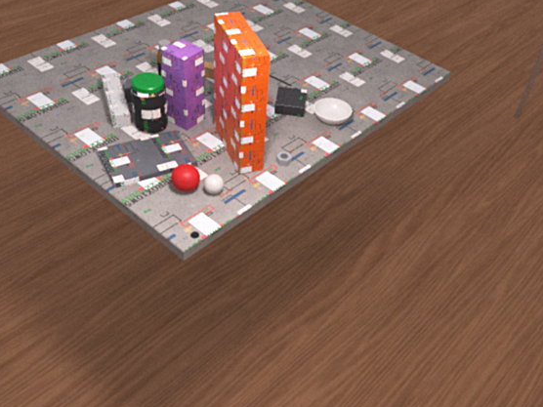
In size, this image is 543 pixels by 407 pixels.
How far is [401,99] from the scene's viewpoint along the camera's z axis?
5.582 feet

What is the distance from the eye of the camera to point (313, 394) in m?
1.839

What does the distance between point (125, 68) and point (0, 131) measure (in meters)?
1.198

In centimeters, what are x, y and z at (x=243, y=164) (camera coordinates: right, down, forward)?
(-6.3, -8.9, 140.8)

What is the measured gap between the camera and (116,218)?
2.331 meters

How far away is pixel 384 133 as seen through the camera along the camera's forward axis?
2.829 m

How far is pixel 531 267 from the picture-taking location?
2.265 m

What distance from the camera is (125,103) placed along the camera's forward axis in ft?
5.036

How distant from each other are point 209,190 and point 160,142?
207mm

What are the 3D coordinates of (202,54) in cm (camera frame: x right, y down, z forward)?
(-15.9, -34.6, 144.4)

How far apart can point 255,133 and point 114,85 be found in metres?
0.452

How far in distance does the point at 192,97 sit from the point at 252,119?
0.228 meters

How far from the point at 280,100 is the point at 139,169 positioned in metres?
0.427

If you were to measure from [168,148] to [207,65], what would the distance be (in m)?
0.350

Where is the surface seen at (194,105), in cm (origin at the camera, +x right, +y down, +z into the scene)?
(-18.5, -23.7, 151.1)

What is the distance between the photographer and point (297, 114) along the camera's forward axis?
5.258ft

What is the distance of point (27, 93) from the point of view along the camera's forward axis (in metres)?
1.604

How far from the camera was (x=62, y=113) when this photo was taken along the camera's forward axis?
5.089 ft
